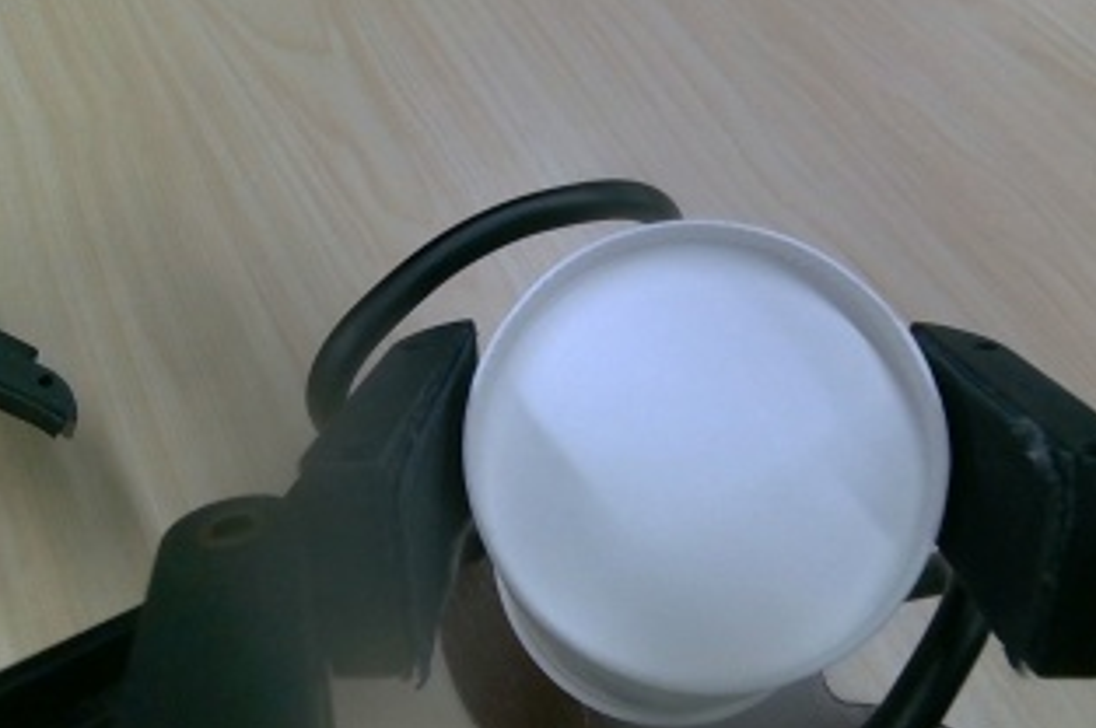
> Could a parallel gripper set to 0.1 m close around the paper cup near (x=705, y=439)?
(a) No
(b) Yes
b
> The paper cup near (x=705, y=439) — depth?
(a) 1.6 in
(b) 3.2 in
b
